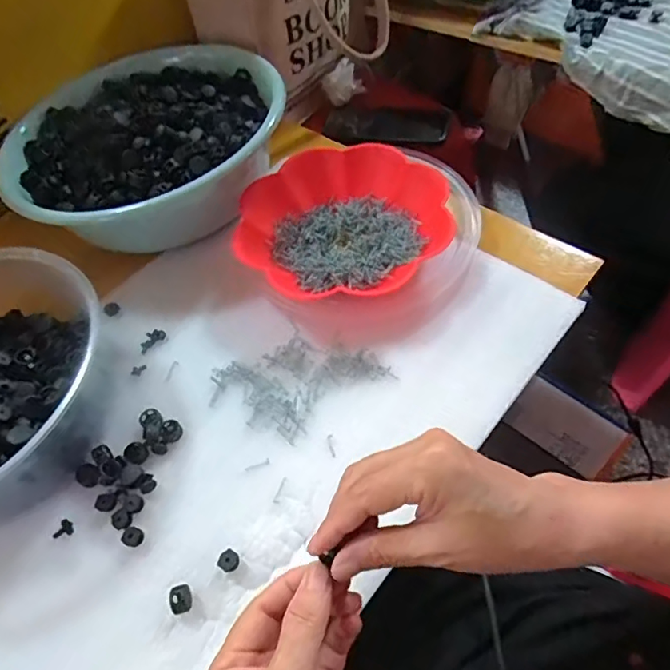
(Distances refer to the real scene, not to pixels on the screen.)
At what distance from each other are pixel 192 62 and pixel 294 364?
40.4cm

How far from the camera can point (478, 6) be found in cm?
63.4

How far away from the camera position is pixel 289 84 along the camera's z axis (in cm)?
71.2

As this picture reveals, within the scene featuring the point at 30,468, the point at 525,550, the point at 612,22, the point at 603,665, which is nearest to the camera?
the point at 525,550

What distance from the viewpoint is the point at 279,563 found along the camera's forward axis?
0.377 meters

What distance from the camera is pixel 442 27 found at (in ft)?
2.194

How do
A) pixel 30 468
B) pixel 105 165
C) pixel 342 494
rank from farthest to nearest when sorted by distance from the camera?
1. pixel 105 165
2. pixel 30 468
3. pixel 342 494

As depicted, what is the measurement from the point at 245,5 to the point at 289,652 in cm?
64.8

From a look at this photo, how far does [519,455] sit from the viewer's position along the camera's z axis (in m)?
0.692

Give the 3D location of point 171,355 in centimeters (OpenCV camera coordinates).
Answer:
(-15.3, 1.9, 48.1)

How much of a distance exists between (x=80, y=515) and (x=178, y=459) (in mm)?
85

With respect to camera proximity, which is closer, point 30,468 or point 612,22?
point 30,468

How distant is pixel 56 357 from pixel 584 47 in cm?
64.0

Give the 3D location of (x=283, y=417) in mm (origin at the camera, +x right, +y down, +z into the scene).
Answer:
(-43, 69, 431)

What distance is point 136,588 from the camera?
0.375m

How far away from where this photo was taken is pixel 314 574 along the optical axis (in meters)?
0.283

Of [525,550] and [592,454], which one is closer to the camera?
[525,550]

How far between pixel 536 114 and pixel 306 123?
1.373 feet

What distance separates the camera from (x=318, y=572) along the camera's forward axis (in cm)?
28.4

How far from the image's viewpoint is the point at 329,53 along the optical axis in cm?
67.8

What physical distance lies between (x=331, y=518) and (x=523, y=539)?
101 mm

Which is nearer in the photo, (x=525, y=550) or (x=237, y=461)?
(x=525, y=550)

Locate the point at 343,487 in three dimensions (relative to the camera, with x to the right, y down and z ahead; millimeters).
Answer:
(5, 88, 299)
